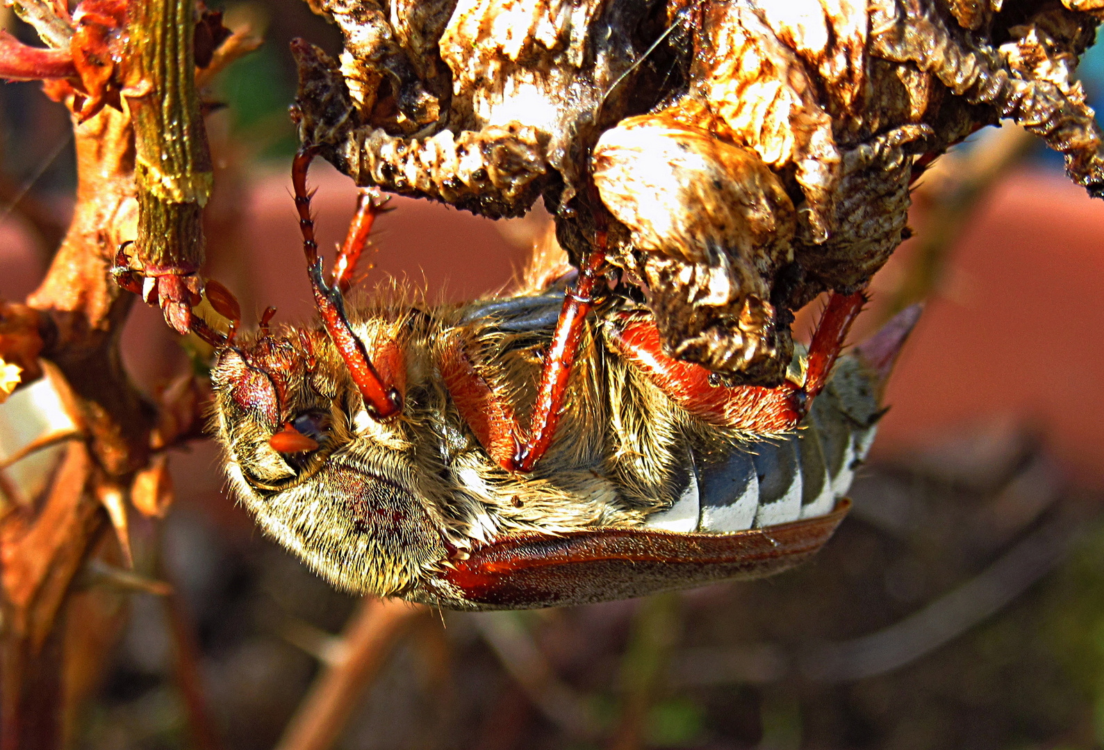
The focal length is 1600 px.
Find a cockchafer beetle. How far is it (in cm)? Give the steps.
Position in the image: (553, 492)
Edges: (217, 420), (857, 464)
Size in pixels = √((857 - 217)² + (464 - 420)²) = 642 px
Physical size ≈ 2.6 cm
Distance from the camera = focal length · physical size / size in pixels = 1600 · 2.6 / 642 = 6.5 cm
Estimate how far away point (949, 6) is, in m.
0.05
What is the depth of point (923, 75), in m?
0.05
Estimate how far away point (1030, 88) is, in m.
0.05
